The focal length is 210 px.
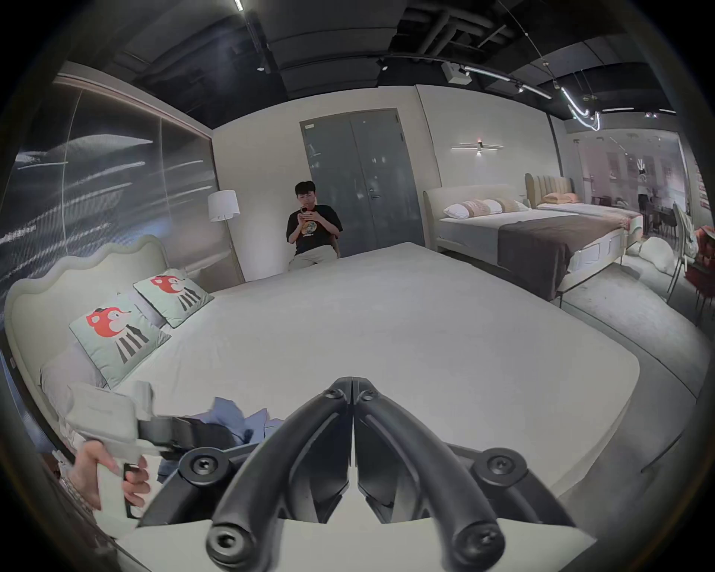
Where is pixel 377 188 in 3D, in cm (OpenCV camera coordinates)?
(27.9, -141.0, 282.6)

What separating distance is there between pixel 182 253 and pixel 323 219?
1473 mm

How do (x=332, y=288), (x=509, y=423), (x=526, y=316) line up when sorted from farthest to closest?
(x=332, y=288) > (x=526, y=316) > (x=509, y=423)

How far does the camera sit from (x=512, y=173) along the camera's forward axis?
9.287 ft

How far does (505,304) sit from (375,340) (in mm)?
360

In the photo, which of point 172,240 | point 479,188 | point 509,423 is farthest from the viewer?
point 479,188

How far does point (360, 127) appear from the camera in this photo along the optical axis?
2.50 m

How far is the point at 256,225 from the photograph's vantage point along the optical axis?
274.1 centimetres

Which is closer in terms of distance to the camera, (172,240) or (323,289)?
(323,289)

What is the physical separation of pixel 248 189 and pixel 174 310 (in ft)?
7.67

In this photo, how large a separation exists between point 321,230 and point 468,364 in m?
1.77

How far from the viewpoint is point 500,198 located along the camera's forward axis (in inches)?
107.56

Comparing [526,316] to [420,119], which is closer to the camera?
[526,316]

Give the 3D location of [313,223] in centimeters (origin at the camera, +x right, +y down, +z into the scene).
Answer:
(-40.1, -58.0, 186.0)

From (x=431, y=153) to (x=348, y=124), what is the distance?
4.308 ft

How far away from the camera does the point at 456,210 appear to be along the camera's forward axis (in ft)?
8.23

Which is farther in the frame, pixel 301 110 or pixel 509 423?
pixel 301 110

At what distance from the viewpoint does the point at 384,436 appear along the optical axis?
0.07 meters

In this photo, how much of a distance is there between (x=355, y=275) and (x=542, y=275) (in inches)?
52.70

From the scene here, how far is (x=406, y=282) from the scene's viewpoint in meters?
0.78

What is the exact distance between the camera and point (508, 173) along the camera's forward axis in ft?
9.28

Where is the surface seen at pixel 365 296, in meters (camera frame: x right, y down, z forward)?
(0.029, 0.032, 0.733)

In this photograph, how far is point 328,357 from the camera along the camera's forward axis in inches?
17.99
